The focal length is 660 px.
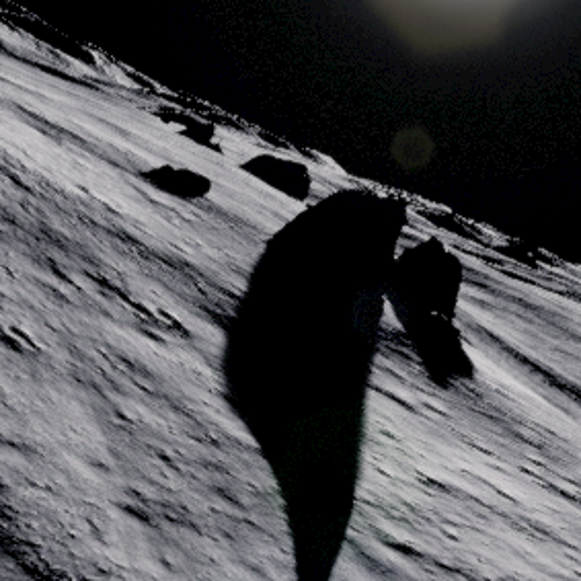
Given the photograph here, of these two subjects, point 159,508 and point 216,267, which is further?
point 216,267

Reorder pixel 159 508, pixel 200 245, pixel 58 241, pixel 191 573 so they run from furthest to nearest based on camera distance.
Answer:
pixel 200 245
pixel 58 241
pixel 159 508
pixel 191 573

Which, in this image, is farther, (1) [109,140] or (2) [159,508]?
(1) [109,140]

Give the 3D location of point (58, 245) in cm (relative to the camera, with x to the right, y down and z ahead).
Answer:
(-676, -150, 2122)

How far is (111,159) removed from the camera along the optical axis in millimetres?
40378

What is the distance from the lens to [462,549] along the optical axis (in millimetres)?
15908

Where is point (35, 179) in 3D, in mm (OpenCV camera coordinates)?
(-9233, -4310, 26178)

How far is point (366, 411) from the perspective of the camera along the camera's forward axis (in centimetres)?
2177

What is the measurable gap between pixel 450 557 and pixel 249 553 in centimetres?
541

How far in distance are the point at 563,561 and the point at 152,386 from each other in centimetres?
1155

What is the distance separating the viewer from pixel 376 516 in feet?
51.6

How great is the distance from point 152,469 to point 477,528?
870cm

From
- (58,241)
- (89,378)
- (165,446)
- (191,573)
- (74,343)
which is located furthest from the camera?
(58,241)

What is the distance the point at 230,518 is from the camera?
13.2 metres

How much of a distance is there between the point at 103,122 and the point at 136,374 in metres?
49.4

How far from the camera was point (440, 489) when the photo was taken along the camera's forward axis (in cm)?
1847

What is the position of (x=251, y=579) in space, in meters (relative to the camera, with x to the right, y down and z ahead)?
(-0.52, 4.80, 11.94)

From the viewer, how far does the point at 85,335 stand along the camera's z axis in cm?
1707

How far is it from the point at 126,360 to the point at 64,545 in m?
6.62

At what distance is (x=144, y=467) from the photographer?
13.5m

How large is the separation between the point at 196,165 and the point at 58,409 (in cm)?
5154

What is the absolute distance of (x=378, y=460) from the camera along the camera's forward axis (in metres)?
18.6

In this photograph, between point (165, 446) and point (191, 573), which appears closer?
point (191, 573)
